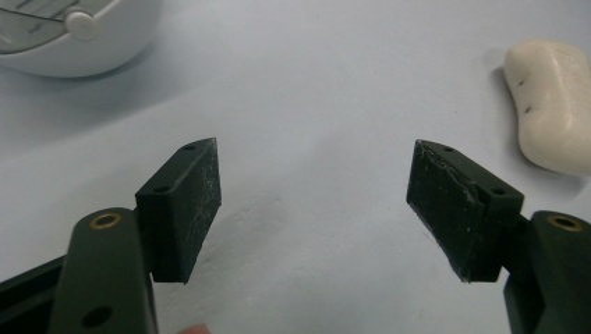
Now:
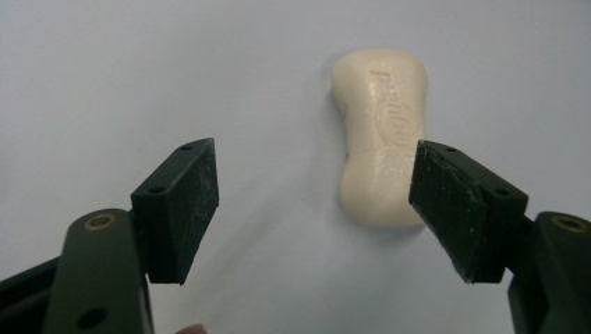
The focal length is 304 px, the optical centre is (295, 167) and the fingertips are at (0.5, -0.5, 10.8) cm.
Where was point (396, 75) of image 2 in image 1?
[576, 57]
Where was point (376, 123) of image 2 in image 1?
[564, 83]
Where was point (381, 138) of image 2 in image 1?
[571, 94]
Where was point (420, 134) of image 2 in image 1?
out of view
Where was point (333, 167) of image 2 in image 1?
[503, 121]
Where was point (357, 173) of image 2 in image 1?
[548, 117]
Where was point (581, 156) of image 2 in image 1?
out of view
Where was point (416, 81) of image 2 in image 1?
[586, 63]
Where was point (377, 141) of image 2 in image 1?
[568, 95]
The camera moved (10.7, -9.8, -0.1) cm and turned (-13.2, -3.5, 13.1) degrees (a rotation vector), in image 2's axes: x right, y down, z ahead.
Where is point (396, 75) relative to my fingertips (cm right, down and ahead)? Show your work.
In image 1: (576, 57)
Lens distortion: small
Corrected for the turn = (576, 57) rotated by (13.2, 3.5, -13.1) degrees = (612, -124)
Disparity in x = 612 - 396 = 216 px
Pixels from centre = 612 - 295 = 317 px
Depth = (focal length · move right - pixels from centre · move ahead) / disparity = (304 · 10.7 - 317 · (-0.1)) / 216 = (3252.8 - (-31.7)) / 216 = 3284.5 / 216 = 15.2 cm
Right of the camera = (x - centre x) · depth / focal length = (396 - 295) · 15.2 / 304 = 5.0 cm
Down from the camera = (y - centre y) · depth / focal length = (75 - 167) · 15.2 / 304 = -4.6 cm
From the fingertips = (right, down, depth) - fingertips = (5.0, -4.6, 15.2) - (0.5, -0.5, 10.8) = (4.5, -4.1, 4.4) cm
Between the fingers? no
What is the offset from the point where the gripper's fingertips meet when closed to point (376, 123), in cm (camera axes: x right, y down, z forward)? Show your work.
In image 1: (564, 83)
Lens distortion: small
Corrected for the turn = (564, 83) rotated by (13.2, 3.5, -13.1) degrees = (597, -83)
Disparity in x = 597 - 376 = 221 px
Pixels from centre = 597 - 295 = 302 px
Depth = (focal length · move right - pixels from centre · move ahead) / disparity = (304 · 10.7 - 302 · (-0.1)) / 221 = (3252.8 - (-30.2)) / 221 = 3283 / 221 = 14.9 cm
Right of the camera = (x - centre x) · depth / focal length = (376 - 295) · 14.9 / 304 = 4.0 cm
Down from the camera = (y - centre y) · depth / focal length = (123 - 167) · 14.9 / 304 = -2.2 cm
From the fingertips = (right, down, depth) - fingertips = (4.0, -2.2, 14.9) - (0.5, -0.5, 10.8) = (3.5, -1.7, 4.1) cm
Between the fingers? no
